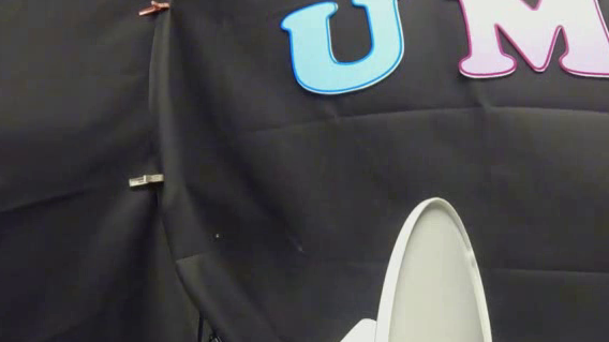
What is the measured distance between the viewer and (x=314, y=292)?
90.2 centimetres

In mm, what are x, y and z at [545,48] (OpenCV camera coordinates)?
(457, -333, 574)

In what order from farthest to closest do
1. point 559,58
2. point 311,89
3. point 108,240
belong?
point 108,240, point 311,89, point 559,58

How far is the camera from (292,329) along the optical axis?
38.35 inches

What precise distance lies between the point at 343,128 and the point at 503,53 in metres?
0.401

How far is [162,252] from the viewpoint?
109.0 centimetres

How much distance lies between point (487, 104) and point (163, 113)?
3.081 feet

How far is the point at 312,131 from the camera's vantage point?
0.850 metres

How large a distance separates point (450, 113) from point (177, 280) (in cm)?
100.4

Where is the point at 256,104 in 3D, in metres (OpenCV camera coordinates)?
(-0.133, -0.207, 0.933)

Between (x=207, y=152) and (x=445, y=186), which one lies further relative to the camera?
(x=207, y=152)

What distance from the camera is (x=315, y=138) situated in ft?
2.781

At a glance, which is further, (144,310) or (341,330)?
(144,310)

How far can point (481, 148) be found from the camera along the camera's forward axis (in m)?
0.648

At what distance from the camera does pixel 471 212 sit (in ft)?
2.175

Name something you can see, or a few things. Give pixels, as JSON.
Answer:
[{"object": "white toilet lid", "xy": [435, 307]}, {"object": "black cloth wall", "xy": [24, 231]}]

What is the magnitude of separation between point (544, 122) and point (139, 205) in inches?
44.18

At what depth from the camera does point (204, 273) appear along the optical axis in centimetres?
106.4
